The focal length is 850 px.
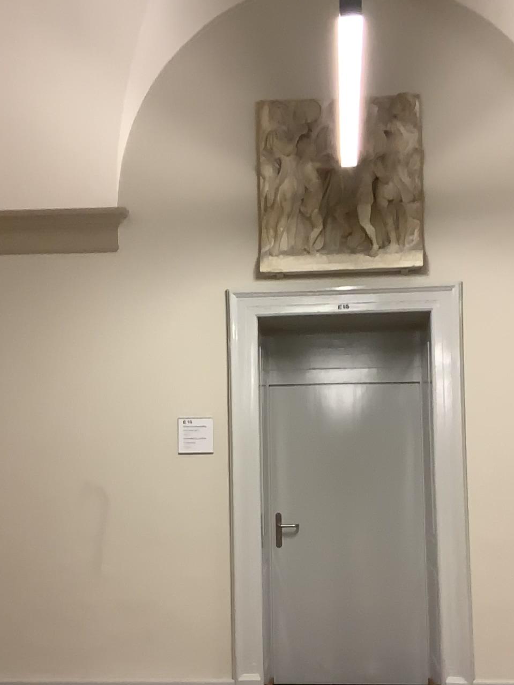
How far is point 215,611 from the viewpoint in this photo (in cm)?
493

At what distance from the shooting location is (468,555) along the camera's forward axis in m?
4.81

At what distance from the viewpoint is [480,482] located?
4.85 m

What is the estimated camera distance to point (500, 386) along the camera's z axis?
490 centimetres

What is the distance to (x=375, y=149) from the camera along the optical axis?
14.3 feet

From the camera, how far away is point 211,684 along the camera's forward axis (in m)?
4.84
